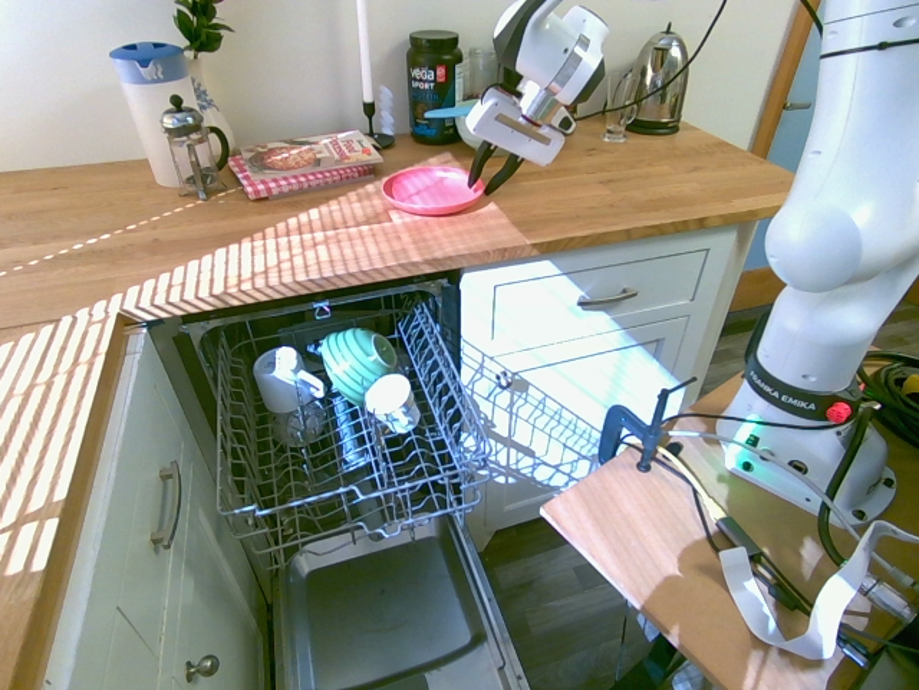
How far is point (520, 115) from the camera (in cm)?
98.9
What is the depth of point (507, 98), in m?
0.97
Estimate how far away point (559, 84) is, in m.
0.86
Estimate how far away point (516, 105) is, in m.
0.97
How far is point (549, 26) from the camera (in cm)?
82.6
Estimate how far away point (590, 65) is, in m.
0.84
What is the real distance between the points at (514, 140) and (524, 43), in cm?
20.5
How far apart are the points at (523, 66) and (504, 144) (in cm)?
17.4
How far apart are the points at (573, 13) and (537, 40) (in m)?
0.13
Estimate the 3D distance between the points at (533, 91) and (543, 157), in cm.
14.3
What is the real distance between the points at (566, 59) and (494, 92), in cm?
15.3
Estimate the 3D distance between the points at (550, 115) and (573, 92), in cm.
11.5
